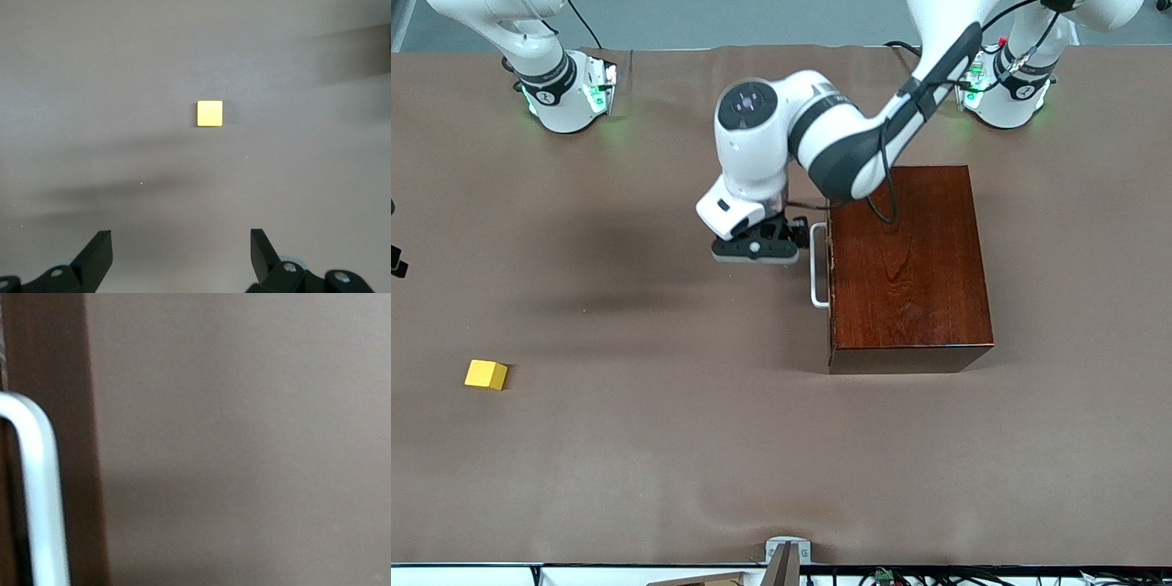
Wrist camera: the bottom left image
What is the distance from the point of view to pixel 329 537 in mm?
349

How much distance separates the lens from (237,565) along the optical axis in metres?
0.361

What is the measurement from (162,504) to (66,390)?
9.4 centimetres

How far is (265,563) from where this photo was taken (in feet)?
1.173

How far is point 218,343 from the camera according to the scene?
1.153ft

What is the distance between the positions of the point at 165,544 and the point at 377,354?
7.09 inches

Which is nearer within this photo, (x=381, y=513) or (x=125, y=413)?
(x=381, y=513)

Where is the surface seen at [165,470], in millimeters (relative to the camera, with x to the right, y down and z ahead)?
(-18, 20, 364)

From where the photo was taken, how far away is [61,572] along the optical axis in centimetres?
21.5

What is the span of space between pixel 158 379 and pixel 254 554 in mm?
127

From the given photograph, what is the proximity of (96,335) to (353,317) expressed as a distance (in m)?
0.161

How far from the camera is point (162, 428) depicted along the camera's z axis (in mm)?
362

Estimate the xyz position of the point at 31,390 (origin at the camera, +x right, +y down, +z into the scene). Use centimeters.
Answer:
(-7.7, -2.3, 28.1)

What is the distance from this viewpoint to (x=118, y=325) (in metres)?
0.362

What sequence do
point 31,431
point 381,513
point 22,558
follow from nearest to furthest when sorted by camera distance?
point 31,431
point 22,558
point 381,513

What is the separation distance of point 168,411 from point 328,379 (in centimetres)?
10.2

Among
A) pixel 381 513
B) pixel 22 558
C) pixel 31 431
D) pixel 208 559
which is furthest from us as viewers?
pixel 208 559

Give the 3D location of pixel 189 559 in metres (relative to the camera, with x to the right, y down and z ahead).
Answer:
(-0.003, 0.077, 0.367)

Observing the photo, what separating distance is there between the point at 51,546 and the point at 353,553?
20.6 centimetres

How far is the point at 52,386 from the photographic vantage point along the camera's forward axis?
30.8 centimetres

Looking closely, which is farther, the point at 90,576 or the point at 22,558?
the point at 90,576

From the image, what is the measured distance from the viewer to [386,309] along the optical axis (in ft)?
1.086
